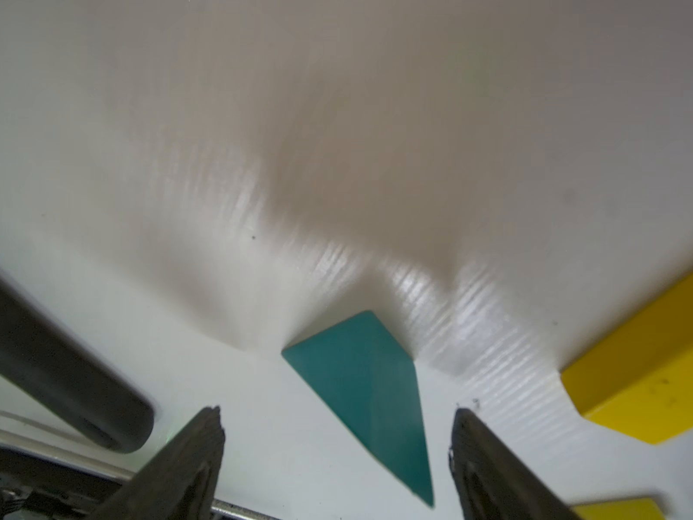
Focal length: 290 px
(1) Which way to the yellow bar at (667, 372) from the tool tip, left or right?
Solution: Pretty sure it's right.
